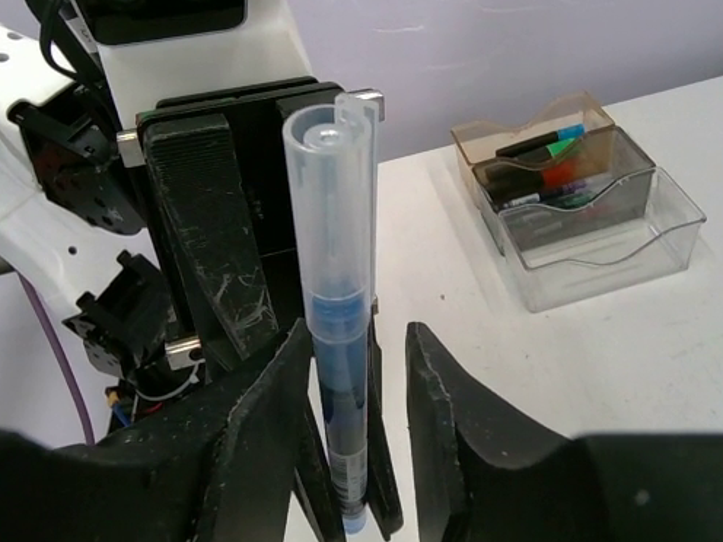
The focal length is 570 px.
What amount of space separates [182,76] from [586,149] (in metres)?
0.52

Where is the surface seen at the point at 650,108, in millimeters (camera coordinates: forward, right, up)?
(688, 357, 201)

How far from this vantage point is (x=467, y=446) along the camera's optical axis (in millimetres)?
70

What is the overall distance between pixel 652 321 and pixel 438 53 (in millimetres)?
407

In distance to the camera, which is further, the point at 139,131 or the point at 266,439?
the point at 139,131

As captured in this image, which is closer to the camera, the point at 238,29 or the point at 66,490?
the point at 66,490

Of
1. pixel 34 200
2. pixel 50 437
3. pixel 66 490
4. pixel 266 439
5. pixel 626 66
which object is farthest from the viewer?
pixel 626 66

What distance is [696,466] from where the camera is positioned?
33 mm

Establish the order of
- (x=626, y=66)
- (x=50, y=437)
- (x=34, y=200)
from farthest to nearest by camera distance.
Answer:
(x=626, y=66), (x=50, y=437), (x=34, y=200)

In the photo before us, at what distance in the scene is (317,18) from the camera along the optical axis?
0.65 metres

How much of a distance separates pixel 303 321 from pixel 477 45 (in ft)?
2.10

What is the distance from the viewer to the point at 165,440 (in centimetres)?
7.5

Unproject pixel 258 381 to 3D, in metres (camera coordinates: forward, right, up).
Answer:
(0.102, -0.018, -0.020)

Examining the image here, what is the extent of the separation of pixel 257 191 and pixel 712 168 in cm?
59.0

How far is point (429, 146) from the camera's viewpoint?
786mm

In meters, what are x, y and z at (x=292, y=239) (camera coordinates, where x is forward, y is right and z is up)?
(0.189, -0.023, 0.010)

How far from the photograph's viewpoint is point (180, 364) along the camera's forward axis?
21.0 cm

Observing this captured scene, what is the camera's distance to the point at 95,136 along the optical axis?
0.28 metres

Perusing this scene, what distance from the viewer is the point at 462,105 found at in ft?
2.46

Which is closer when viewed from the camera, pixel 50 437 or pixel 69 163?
pixel 69 163

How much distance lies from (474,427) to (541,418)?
1.321 feet

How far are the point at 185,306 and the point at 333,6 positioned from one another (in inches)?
21.52

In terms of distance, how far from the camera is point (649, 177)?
52.8 cm
